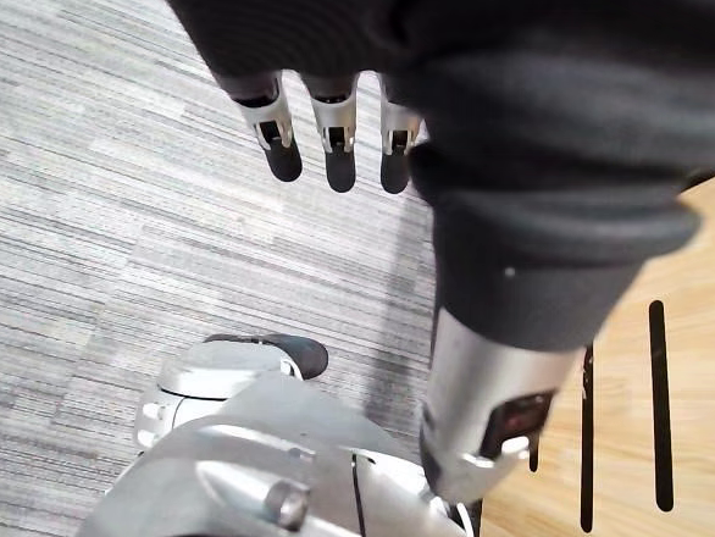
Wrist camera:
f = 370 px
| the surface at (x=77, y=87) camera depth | 674mm. |
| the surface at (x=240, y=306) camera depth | 646mm. |
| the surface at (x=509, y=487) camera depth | 578mm. |
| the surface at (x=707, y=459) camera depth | 324mm. |
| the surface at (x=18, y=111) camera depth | 641mm. |
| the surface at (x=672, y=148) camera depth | 46mm. |
